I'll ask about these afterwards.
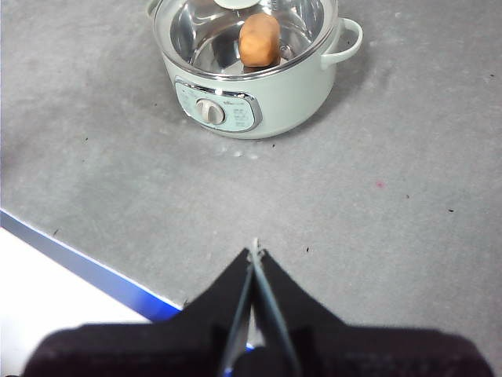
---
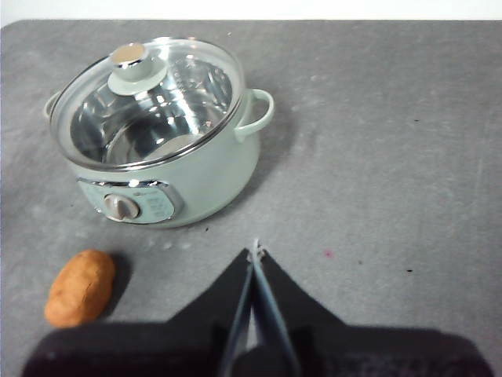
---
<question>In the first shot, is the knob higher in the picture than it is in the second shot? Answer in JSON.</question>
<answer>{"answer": "yes"}</answer>
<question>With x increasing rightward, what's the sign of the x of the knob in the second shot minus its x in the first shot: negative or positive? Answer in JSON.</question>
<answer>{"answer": "negative"}</answer>
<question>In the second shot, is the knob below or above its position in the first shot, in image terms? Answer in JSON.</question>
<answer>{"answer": "below"}</answer>
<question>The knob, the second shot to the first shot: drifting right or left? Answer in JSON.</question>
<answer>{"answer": "right"}</answer>
